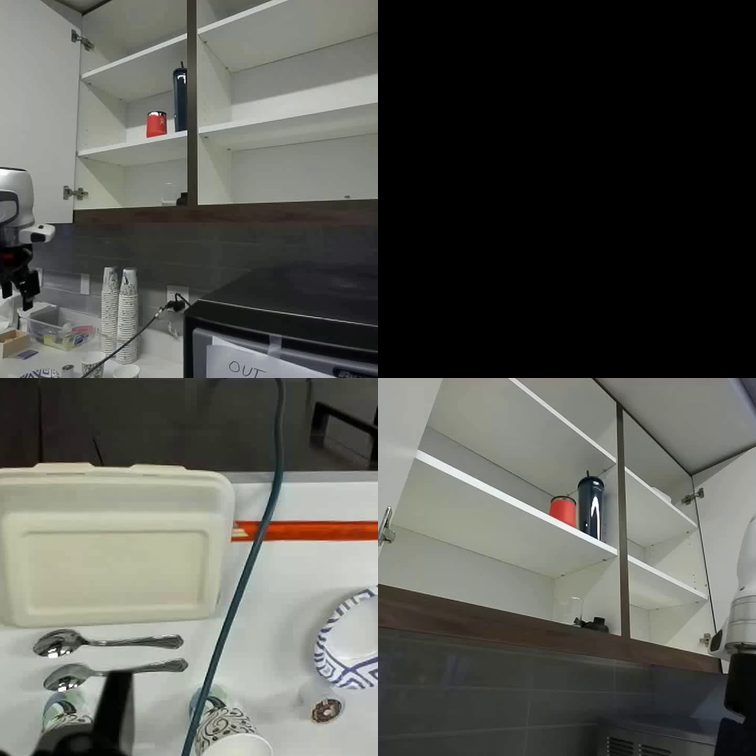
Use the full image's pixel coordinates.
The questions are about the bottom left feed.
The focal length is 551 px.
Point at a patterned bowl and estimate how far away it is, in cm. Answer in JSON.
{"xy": [371, 635], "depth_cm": 68.4}
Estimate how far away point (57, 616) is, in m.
0.50
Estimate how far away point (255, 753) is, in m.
0.61
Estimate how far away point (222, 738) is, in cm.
58.6
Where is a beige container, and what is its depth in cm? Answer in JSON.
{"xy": [109, 548], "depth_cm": 47.4}
